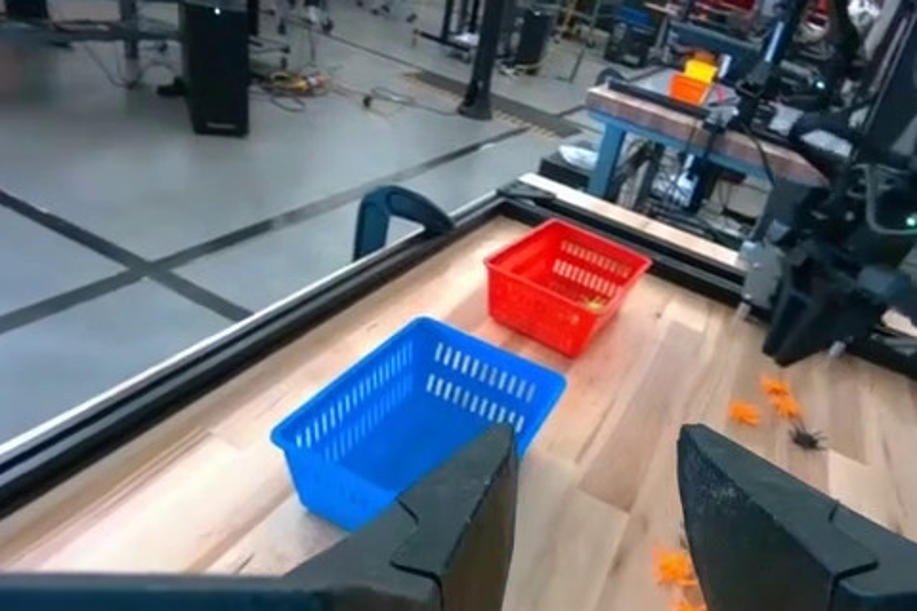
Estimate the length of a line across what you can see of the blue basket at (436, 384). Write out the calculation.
True span ≈ 16.3 cm
Edge pixels: (290, 473), (526, 360)
Span in the image = √((526 − 290)² + (473 − 360)²) = 262 px
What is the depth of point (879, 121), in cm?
57.7
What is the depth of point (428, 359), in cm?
43.3
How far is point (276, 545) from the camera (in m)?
0.321
